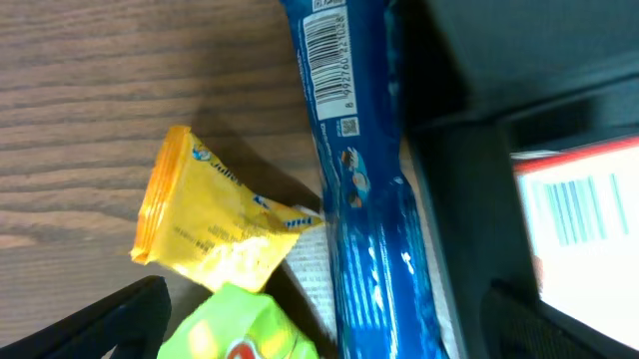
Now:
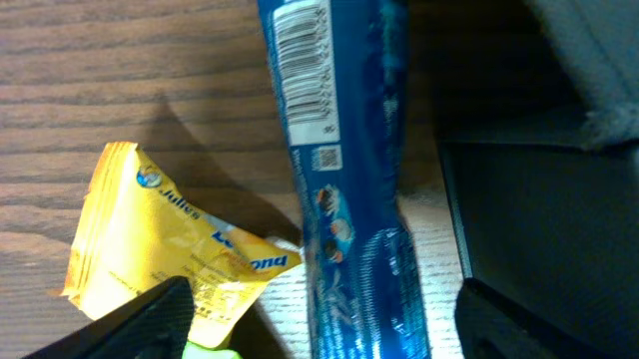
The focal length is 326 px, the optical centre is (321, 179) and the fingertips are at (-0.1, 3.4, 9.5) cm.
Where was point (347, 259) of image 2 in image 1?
[365, 205]
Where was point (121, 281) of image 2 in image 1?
[183, 235]
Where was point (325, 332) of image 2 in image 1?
[349, 266]
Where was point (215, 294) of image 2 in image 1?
[257, 245]
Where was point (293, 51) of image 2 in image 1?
[319, 48]
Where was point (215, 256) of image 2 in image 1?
[256, 214]
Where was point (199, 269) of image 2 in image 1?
[245, 224]
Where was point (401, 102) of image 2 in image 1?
[401, 84]
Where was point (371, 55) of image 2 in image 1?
[378, 49]
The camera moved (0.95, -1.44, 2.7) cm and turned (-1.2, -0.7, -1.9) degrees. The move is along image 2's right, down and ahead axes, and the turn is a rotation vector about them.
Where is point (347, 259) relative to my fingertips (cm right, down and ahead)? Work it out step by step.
In image 1: (365, 205)
Lens distortion: small
Without the rotation = (365, 205) rotated by (1.2, 0.7, 1.9) degrees = (368, 200)
Shift in y = 200 - 259 = -59 px
Pixels from centre = 200 - 179 = 21 px
Depth = (focal length * move down - pixels from centre * move ahead) / shift = (326 * (-1.44) - 21 * 2.7) / (-59) = (-469.44 - 56.7) / (-59) = -526.14 / (-59) = 8.9 cm
Right of the camera = (x - centre x) * depth / focal length = (347 - 321) * 8.9 / 326 = 0.7 cm
Down from the camera = (y - centre y) * depth / focal length = (259 - 179) * 8.9 / 326 = 2.2 cm
Offset = (right, down, depth) - fingertips = (0.7, 2.2, 8.9) - (-0.1, 3.4, 9.5) = (0.8, -1.2, -0.6) cm
Is that point where the fingertips would close? maybe
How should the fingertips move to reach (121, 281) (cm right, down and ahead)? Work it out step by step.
In image 1: (183, 235)
Lens distortion: small
Without the rotation = (183, 235) rotated by (1.2, 0.7, 1.9) degrees = (186, 223)
Shift in x = 186 - 121 = 65 px
Pixels from centre = 186 - 321 = -135 px
Depth = (focal length * move right - pixels from centre * move ahead) / shift = (326 * 0.95 - (-135) * 2.7) / 65 = (309.7 - (-364.5)) / 65 = 674.2 / 65 = 10.4 cm
Right of the camera = (x - centre x) * depth / focal length = (121 - 321) * 10.4 / 326 = -6.4 cm
Down from the camera = (y - centre y) * depth / focal length = (281 - 179) * 10.4 / 326 = 3.3 cm
Offset = (right, down, depth) - fingertips = (-6.4, 3.3, 10.4) - (-0.1, 3.4, 9.5) = (-6.3, -0.1, 0.9) cm
Is that point where the fingertips would close? no
